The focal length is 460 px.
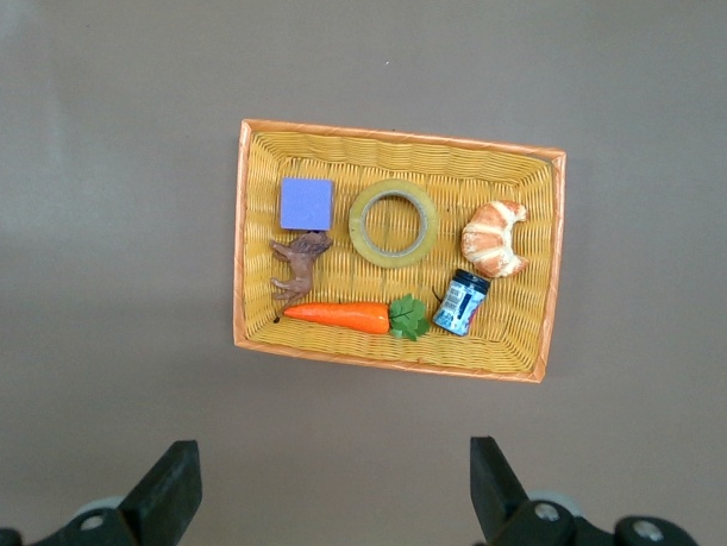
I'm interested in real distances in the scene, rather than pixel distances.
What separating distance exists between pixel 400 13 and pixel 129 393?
0.640m

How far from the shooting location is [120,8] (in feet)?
2.026

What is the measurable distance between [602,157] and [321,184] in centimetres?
36.8

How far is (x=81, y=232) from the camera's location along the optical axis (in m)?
0.642

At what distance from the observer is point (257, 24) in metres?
0.609

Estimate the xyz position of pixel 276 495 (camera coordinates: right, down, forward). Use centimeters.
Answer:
(-12.4, 31.8, 65.2)

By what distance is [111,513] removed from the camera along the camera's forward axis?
108mm

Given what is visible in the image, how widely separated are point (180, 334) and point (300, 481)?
0.878ft

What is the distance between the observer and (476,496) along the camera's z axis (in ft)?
0.459

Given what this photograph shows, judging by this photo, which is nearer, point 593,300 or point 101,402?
point 593,300

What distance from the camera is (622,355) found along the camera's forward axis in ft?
2.016

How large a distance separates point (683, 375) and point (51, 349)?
0.881 metres

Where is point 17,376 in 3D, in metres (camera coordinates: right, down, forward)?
(-0.500, 0.150, 0.661)

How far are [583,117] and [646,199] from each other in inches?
5.36

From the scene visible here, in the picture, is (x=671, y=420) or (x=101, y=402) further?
(x=101, y=402)

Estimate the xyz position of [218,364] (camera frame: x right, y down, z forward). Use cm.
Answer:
(-20.3, 12.8, 64.4)

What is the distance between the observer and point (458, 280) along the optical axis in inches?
23.14

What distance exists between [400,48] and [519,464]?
586 mm

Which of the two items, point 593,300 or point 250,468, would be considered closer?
point 593,300

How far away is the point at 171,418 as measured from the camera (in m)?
0.653

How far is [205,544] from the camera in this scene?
663 millimetres
